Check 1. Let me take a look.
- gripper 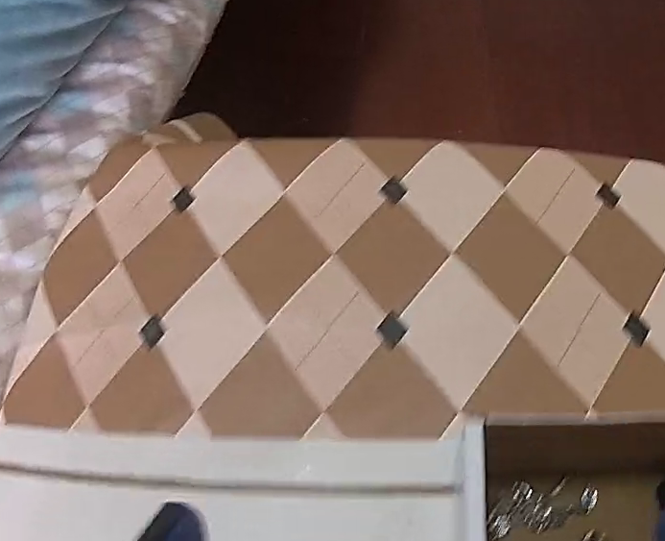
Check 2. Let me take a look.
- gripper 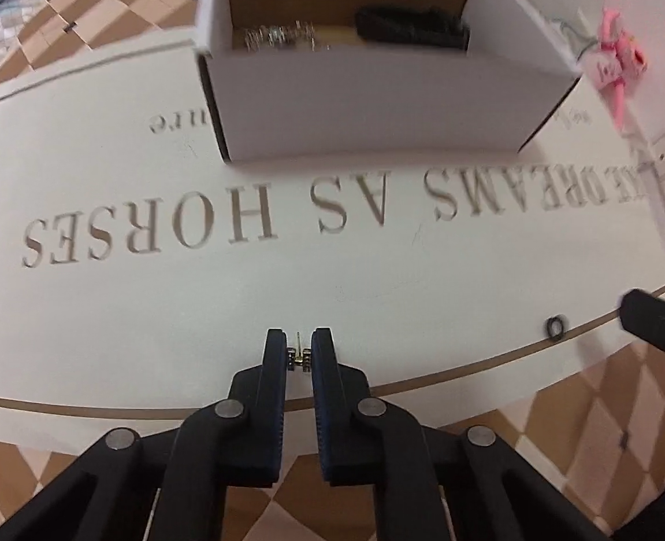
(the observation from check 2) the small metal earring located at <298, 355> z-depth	15 cm
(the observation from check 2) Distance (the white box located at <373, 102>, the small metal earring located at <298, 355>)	11 cm
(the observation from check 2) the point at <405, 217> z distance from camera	17 cm
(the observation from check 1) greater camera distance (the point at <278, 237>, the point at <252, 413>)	The point at <278, 237>
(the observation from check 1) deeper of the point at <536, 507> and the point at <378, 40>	The point at <378, 40>
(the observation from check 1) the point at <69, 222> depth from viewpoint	34 cm
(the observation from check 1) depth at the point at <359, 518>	23 cm
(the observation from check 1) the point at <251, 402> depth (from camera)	26 cm
